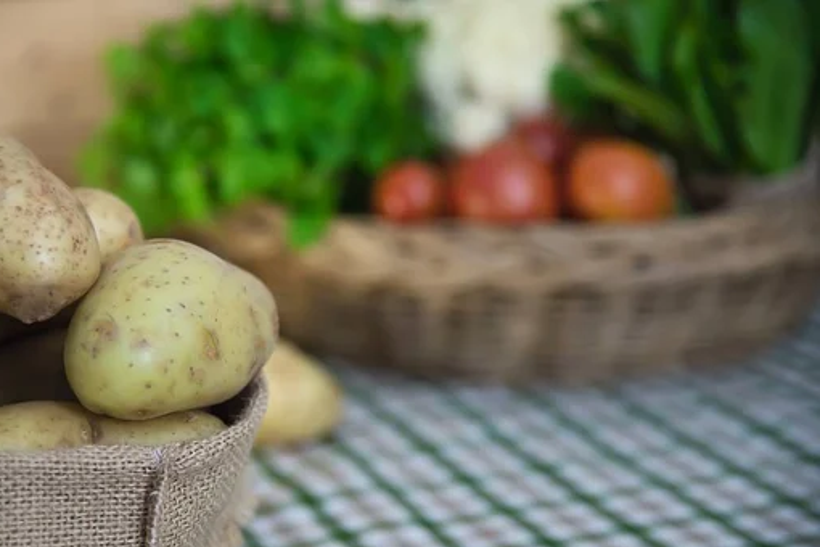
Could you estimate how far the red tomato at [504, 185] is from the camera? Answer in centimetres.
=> 98.6 centimetres
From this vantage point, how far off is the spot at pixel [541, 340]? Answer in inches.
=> 39.0 inches
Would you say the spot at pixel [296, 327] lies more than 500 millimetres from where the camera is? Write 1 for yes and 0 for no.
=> 1
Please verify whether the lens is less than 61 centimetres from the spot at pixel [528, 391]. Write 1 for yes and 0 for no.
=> 0
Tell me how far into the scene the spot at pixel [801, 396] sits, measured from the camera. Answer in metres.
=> 1.003 metres
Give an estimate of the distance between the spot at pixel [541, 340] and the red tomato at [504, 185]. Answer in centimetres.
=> 9.5 centimetres
